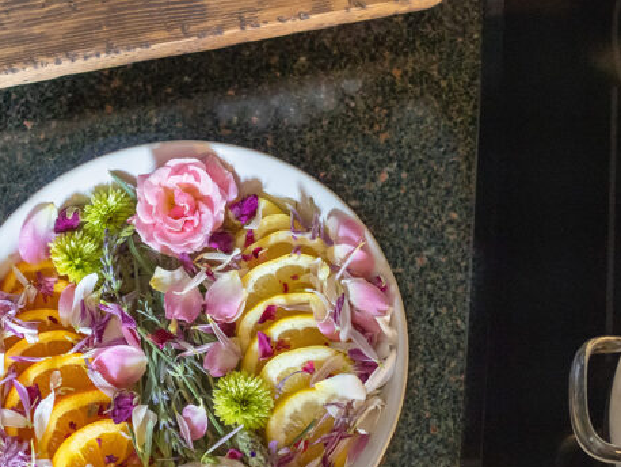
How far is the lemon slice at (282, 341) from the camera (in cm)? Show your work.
Edges: (241, 364), (320, 330)
Actual span ≈ 5.8 cm
Apparent span = √((320 − 241)² + (364 − 330)²) = 86 px
Focal length ≈ 1080 px
Distance = focal length × actual span / apparent span = 1080 × 5.8 / 86 = 72.8 cm
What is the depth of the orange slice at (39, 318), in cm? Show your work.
Edges: (16, 319), (58, 315)
Actual span ≈ 2.9 cm
Apparent span = √((58 − 16)² + (319 − 315)²) = 42 px
Distance = focal length × actual span / apparent span = 1080 × 2.9 / 42 = 74.6 cm
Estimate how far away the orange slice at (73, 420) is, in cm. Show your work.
Edges: (37, 456), (110, 396)
Actual span ≈ 6.2 cm
Apparent span = √((110 − 37)² + (456 − 396)²) = 94 px
Distance = focal length × actual span / apparent span = 1080 × 6.2 / 94 = 71.2 cm
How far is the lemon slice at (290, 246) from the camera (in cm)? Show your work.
Edges: (243, 255), (326, 245)
Actual span ≈ 5.8 cm
Apparent span = √((326 − 243)² + (255 − 245)²) = 84 px
Distance = focal length × actual span / apparent span = 1080 × 5.8 / 84 = 74.6 cm
